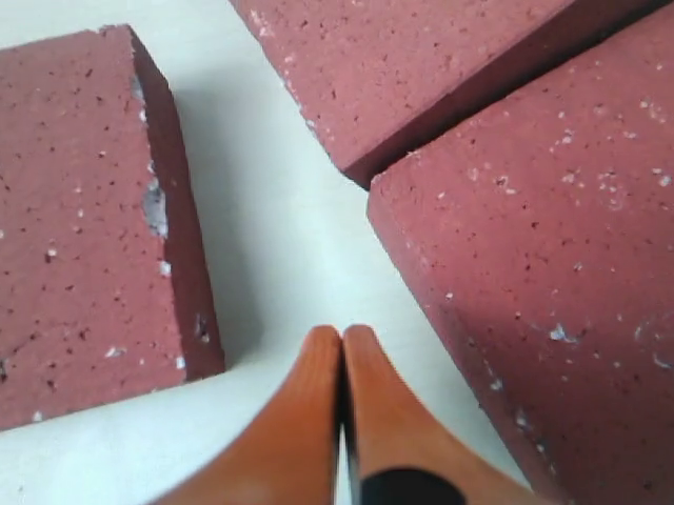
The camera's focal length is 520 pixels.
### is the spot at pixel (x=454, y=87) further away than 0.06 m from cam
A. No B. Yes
B.

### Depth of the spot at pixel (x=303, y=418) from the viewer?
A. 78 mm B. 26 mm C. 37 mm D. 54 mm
A.

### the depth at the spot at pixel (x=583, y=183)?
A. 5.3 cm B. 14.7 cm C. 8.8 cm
B.

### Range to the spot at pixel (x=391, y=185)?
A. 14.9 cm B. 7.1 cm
A.

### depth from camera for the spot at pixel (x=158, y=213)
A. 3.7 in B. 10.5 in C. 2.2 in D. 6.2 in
D.

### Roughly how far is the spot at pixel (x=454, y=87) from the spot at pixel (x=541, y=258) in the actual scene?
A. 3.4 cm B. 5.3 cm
B.

